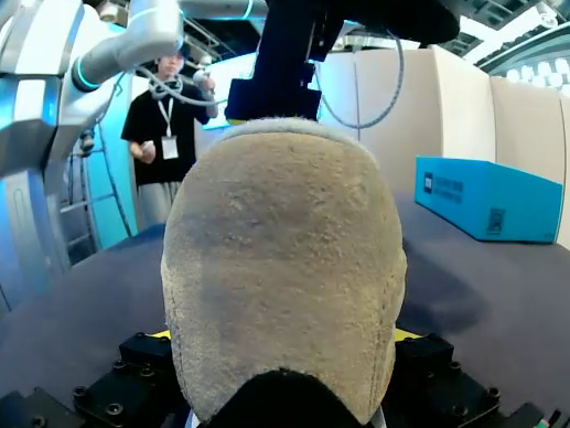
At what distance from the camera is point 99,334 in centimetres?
12.8

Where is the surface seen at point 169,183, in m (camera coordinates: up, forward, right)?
(0.180, 1.166, -0.636)

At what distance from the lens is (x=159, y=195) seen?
112.0cm

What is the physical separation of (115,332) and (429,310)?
0.268 m

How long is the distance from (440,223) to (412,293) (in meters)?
0.312

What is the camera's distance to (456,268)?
22.4cm

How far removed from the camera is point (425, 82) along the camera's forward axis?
4.294 feet

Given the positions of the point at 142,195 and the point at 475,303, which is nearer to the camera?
the point at 475,303

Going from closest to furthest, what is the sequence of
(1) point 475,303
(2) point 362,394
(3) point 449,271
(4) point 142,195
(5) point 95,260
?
(2) point 362,394 → (1) point 475,303 → (3) point 449,271 → (5) point 95,260 → (4) point 142,195

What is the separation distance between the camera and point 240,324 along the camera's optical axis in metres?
0.049

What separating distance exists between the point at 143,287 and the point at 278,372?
225mm

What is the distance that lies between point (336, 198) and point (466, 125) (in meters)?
2.007

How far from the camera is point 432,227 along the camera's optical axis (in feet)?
1.256

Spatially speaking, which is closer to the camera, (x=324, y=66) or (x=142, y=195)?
(x=142, y=195)

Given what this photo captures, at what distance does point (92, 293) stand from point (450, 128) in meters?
1.949

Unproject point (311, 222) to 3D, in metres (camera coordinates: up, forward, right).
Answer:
(-0.002, 0.054, 0.006)

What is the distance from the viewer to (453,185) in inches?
15.76

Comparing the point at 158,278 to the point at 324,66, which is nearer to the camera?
the point at 158,278

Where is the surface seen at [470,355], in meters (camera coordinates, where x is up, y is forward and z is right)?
(-0.094, 0.099, 0.130)

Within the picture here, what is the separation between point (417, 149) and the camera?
4.921 feet

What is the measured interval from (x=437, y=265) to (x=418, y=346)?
0.221 meters

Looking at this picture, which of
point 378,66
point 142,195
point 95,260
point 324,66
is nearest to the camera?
point 95,260

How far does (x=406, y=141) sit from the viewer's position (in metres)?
1.544
